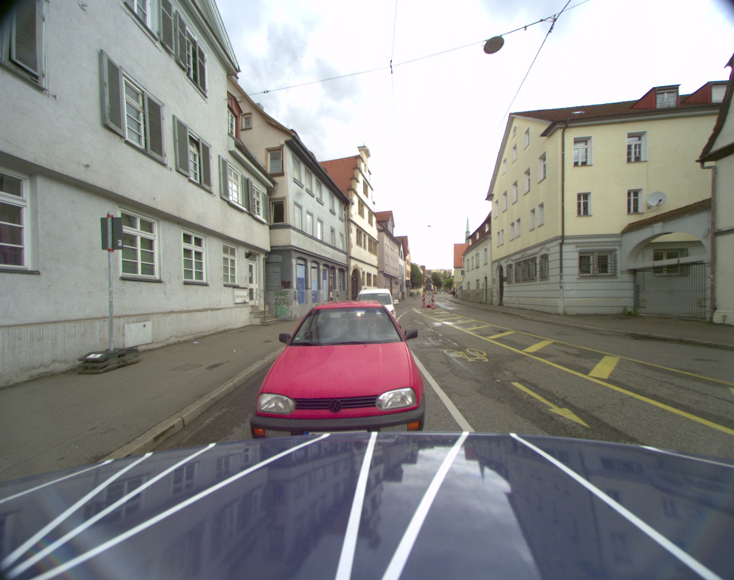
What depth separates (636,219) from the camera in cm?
1217

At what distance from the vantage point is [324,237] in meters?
19.2

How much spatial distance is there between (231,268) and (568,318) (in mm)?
15043

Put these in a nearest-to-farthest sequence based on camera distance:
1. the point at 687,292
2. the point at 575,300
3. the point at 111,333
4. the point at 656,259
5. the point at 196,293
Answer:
the point at 111,333, the point at 196,293, the point at 687,292, the point at 656,259, the point at 575,300

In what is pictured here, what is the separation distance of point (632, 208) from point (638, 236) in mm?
1650

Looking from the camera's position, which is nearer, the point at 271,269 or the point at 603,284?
the point at 271,269

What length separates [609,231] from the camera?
1358cm

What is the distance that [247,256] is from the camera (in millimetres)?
11923

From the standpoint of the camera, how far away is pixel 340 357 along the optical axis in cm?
322

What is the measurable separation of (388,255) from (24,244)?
64386mm

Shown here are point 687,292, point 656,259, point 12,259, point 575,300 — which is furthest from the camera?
point 575,300

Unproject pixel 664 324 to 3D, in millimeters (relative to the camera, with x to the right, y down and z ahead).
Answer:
(10843, 1256, 9461)

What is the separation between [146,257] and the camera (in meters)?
7.31

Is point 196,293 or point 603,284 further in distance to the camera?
point 603,284

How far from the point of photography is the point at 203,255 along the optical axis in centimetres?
943

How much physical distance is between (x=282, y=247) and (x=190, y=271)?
19.2 ft

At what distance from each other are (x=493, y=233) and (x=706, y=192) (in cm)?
1096

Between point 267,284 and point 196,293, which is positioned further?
point 267,284

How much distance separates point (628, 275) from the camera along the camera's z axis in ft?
52.2

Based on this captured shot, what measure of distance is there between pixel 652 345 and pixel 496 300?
500 inches

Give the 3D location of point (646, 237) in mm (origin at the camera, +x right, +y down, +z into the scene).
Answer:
(12221, -2294, 11490)

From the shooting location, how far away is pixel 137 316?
22.4 ft

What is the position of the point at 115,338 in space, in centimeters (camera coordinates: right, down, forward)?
(-557, 108, 613)
